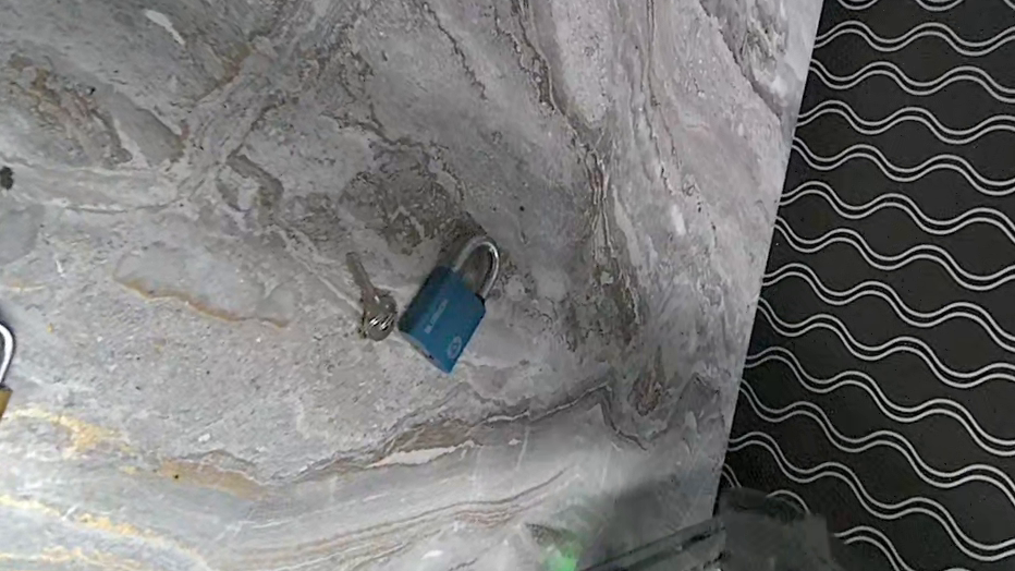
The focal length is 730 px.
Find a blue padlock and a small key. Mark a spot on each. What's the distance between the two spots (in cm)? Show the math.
Blue padlock: at (444, 313), depth ≈ 34.2 cm
Small key: at (379, 308), depth ≈ 32.4 cm
Offset in the image plane ≈ 2.6 cm
Depth offset = 34.2 - 32.4 = 1.8 cm
Distance = √(offset in the image plane² + depth offset²) = √(2.6² + 1.8²) = 3.2 cm
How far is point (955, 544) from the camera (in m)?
0.617
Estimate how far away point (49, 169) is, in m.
0.216
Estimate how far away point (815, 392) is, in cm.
71.2
